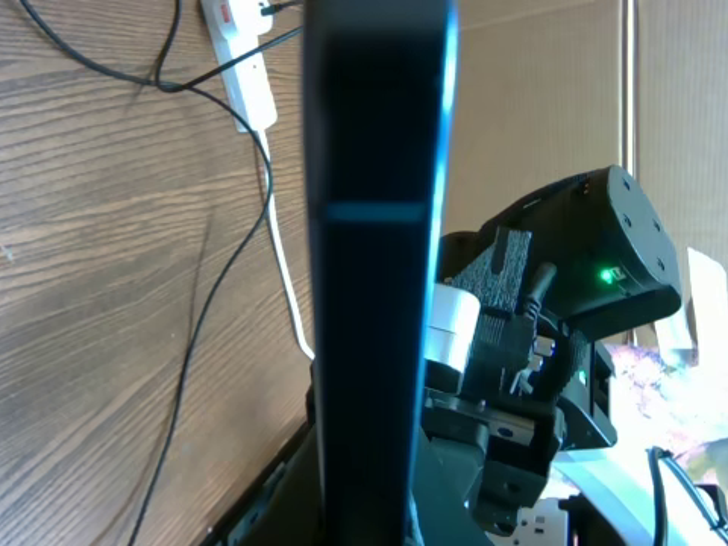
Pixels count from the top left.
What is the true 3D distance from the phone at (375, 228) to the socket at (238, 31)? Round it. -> 56 cm.
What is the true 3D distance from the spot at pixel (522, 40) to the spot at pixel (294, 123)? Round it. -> 43 cm.
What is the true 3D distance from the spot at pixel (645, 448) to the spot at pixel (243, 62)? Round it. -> 54 cm.
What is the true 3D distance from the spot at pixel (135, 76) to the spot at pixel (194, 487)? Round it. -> 42 cm.
